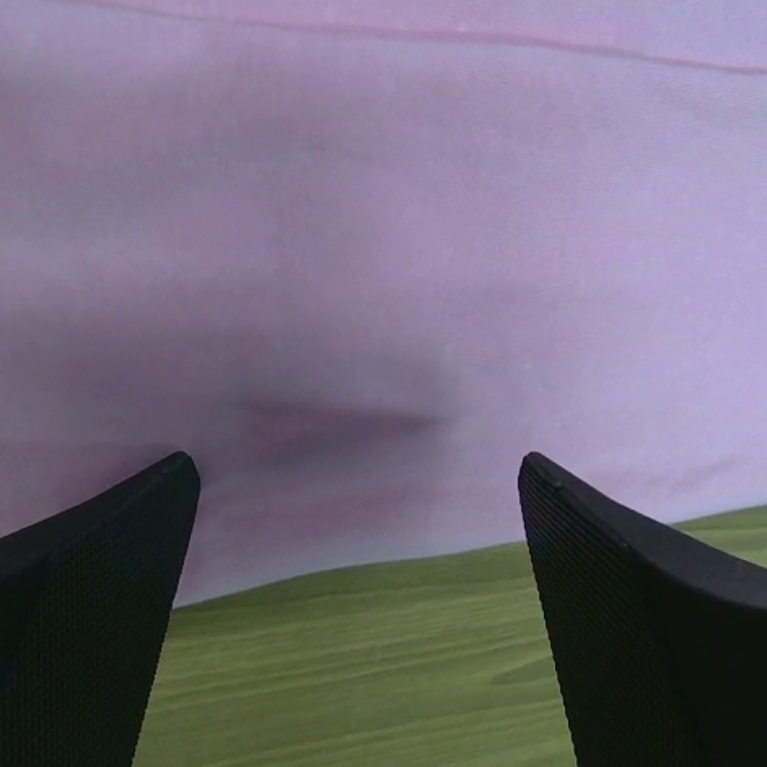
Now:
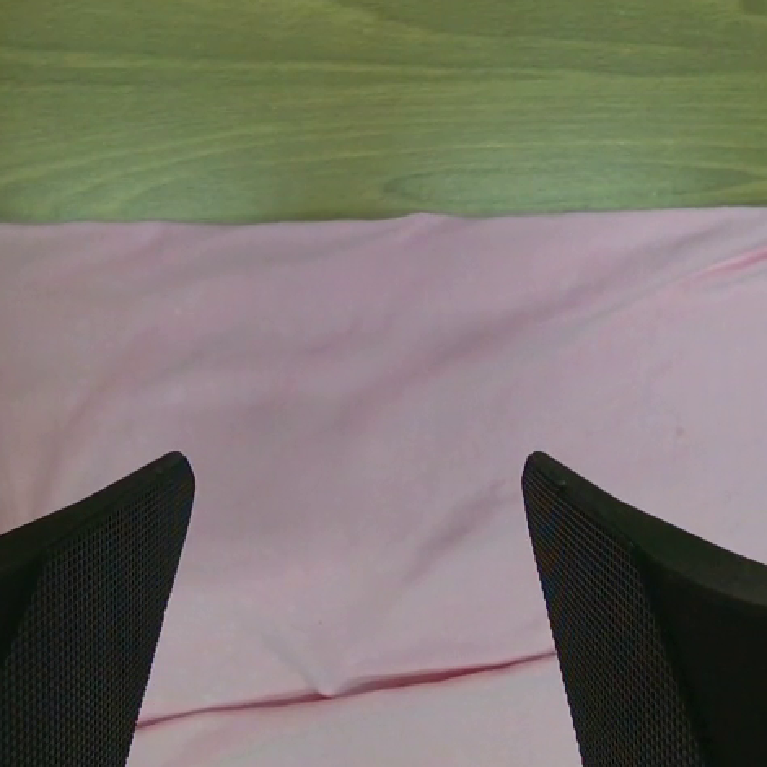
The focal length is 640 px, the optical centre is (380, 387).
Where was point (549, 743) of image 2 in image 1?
hidden
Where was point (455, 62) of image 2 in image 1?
out of view
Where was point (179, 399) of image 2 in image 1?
[198, 231]
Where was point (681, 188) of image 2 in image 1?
out of view
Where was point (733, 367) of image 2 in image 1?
out of view
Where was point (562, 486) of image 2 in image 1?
on the gripper
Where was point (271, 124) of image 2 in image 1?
out of view
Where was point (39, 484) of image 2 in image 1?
out of view
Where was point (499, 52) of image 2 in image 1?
out of view
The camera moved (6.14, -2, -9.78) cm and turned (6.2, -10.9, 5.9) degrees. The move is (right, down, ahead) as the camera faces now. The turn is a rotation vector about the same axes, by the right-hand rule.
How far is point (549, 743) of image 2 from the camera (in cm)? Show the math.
Match in image 1: hidden, so can't triangulate
Depth by eye ≈ 30.5 cm
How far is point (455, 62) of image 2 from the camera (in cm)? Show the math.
Match in image 1: out of view, so can't triangulate
Depth by eye ≈ 23.3 cm
